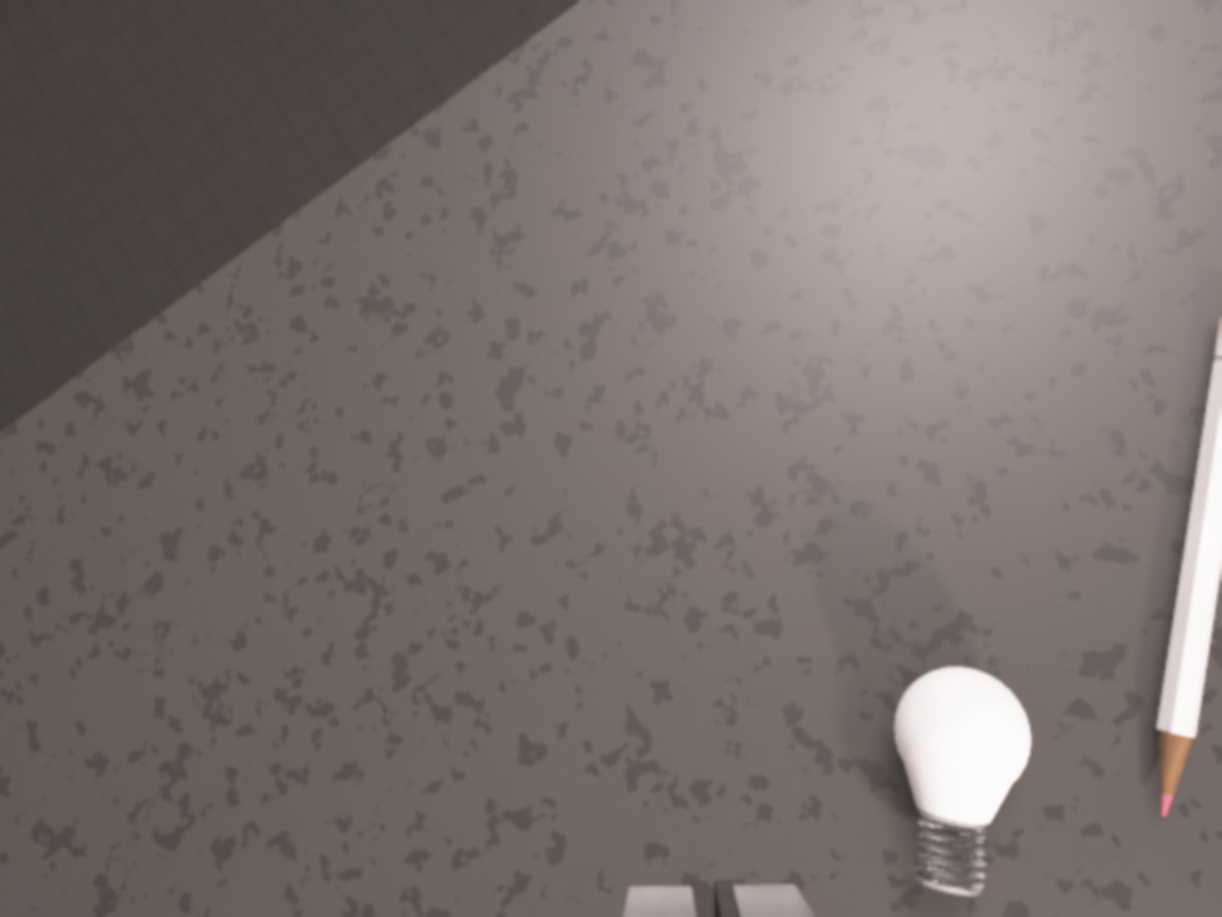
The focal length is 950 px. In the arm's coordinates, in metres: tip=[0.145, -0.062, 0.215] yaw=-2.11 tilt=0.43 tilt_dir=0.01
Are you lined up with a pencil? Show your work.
Pencil: pixel (1194, 598)
Where the gripper would land: (787, 715)
Error right in the picture ≈ 0.102 m
Error up in the picture ≈ 0.031 m
Picture right, in the arm's axes = (cos(yaw), sin(yaw)) = (cos(-2.11), sin(-2.11)) = (-0.513, -0.858)
Picture up, in the arm's axes = (-sin(yaw), cos(yaw)) = (0.858, -0.513)
Move = error right × picture right + error up × picture up = 0.102 × (-0.513, -0.858) + 0.031 × (0.858, -0.513) = (-0.026, -0.103) m
Target = tip + move = (0.145, -0.062) + (-0.026, -0.103) = (0.119, -0.165) m
Length of the move = √((-0.026)² + (-0.103)²) = 0.106 m
Lined up (within 0.02 m)? 0.106 ≥ 0.02, so no
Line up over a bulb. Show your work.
Bulb: pixel (959, 768)
Where the gripper would land: (787, 715)
Error right in the picture ≈ 0.041 m
Error up in the picture ≈ -0.008 m
Picture right, in the arm's axes = (cos(yaw), sin(yaw)) = (cos(-2.11), sin(-2.11)) = (-0.513, -0.858)
Picture up, in the arm's axes = (-sin(yaw), cos(yaw)) = (0.858, -0.513)
Move = error right × picture right + error up × picture up = 0.041 × (-0.513, -0.858) + (-0.008) × (0.858, -0.513) = (-0.028, -0.031) m
Target = tip + move = (0.145, -0.062) + (-0.028, -0.031) = (0.117, -0.093) m
Length of the move = √((-0.028)² + (-0.031)²) = 0.042 m
Lined up already (within 0.02 m)? 0.042 ≥ 0.02, so no
